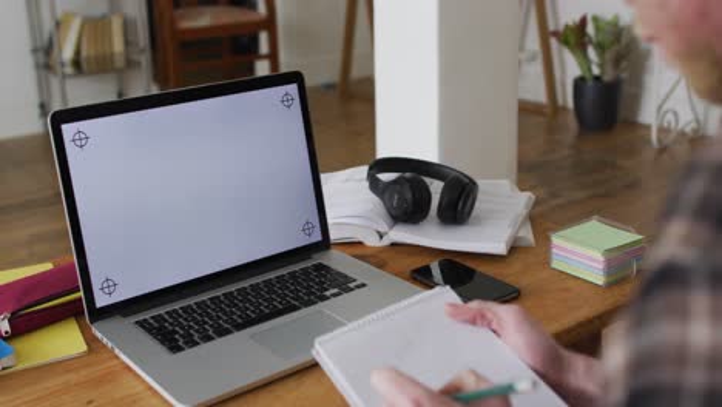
Q: Tell me the distance from the viewpoint to the laptop keyboard. Use m. Roughly is fine.
A: 1.7 m
Q: Please report the distance between the lens and the open book near (471,236). Use m. Roughly is fine.
A: 1.9 m
